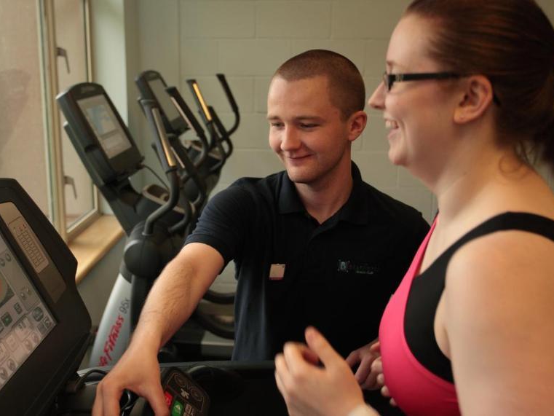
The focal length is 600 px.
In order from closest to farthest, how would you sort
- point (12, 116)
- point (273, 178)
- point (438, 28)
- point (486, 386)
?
point (486, 386) < point (438, 28) < point (273, 178) < point (12, 116)

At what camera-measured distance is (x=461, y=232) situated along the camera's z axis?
2.62 ft

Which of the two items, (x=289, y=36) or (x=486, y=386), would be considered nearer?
(x=486, y=386)

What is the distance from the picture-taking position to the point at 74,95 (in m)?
2.00

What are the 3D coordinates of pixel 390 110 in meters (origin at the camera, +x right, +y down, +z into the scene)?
(0.16, -0.14, 0.86)

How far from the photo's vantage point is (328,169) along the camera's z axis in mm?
1458

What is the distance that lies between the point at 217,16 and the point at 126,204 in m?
1.77

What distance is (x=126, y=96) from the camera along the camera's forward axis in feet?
10.9

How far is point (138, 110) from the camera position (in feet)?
11.5

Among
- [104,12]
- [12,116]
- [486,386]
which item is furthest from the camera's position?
[104,12]

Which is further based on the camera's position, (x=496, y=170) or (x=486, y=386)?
(x=496, y=170)

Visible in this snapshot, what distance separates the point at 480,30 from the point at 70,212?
271 cm

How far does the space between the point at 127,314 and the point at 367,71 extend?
2.18 meters

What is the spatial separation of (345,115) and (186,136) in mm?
2300

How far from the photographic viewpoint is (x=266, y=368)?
1123 mm

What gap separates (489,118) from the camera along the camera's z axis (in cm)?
79

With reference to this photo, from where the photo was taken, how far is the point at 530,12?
0.79 meters

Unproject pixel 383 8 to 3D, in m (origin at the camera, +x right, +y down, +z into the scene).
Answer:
(0.62, -1.16, 3.47)

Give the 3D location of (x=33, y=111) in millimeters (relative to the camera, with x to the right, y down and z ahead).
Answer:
(-1065, -423, 2596)

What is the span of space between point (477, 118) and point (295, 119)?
0.68 metres

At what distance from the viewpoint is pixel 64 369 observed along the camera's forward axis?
0.81 m

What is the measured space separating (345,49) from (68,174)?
172cm

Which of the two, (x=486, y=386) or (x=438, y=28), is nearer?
(x=486, y=386)
